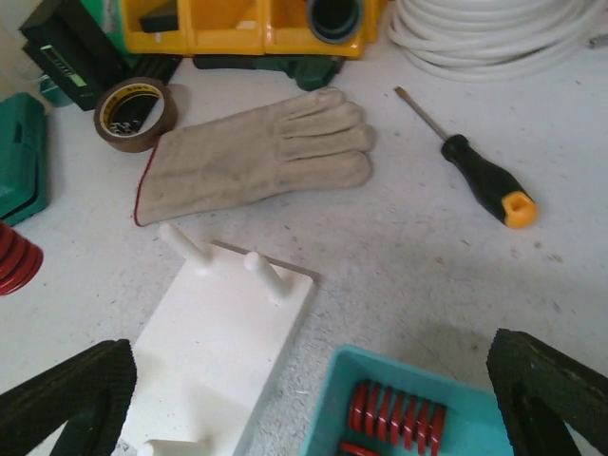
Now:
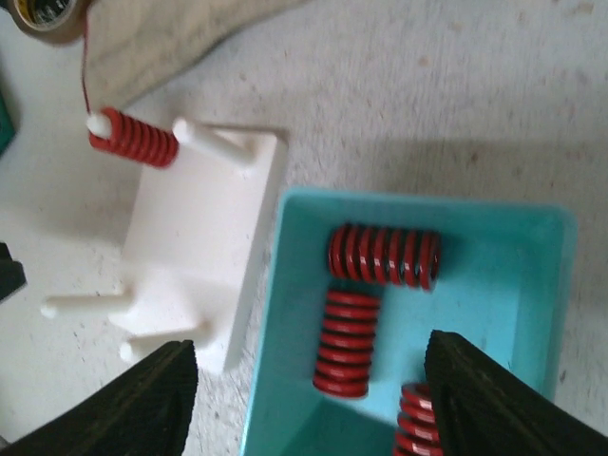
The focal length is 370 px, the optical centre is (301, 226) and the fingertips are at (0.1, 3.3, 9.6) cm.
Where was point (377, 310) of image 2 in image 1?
out of view
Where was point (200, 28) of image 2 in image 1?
[265, 182]
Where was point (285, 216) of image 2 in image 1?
[335, 365]
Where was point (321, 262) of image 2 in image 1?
[343, 412]
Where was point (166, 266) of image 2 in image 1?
[178, 371]
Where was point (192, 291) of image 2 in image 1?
[199, 402]
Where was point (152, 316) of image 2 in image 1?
[149, 418]
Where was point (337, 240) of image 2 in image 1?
[361, 394]
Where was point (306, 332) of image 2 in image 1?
out of view
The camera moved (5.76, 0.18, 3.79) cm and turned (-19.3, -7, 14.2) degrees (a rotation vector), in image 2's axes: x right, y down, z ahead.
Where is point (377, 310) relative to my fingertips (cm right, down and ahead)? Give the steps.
Same point in image 1: out of view, so can't triangulate
Estimated depth ≈ 19.8 cm
Right of the camera = (x - centre x) * depth / focal length = (377 - 301) * 19.8 / 370 = 4.1 cm
Down from the camera = (y - centre y) * depth / focal length = (310 - 226) * 19.8 / 370 = 4.5 cm
From the fingertips = (right, down, depth) - fingertips = (4.1, 4.5, 19.8) - (0.1, 3.3, 9.6) = (4.0, 1.2, 10.2) cm
Between the fingers? no
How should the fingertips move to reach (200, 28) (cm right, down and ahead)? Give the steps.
Same point in image 1: (265, 182)
Lens distortion: small
Corrected for the turn = (265, 182) rotated by (19.3, 7, -14.2) degrees = (282, 53)
Parallax in x = 282 - 200 = 82 px
Pixels from centre = 282 - 301 = -19 px
Depth = (focal length * move right - pixels from centre * move ahead) / parallax = (370 * 5.76 - (-19) * 3.79) / 82 = (2131.2 - (-72.01)) / 82 = 2203.21 / 82 = 26.9 cm
Right of the camera ≈ -7.3 cm
Down from the camera ≈ -14.6 cm
From the fingertips = (right, down, depth) - fingertips = (-7.3, -14.6, 26.9) - (0.1, 3.3, 9.6) = (-7.4, -17.9, 17.3) cm
Between the fingers? no
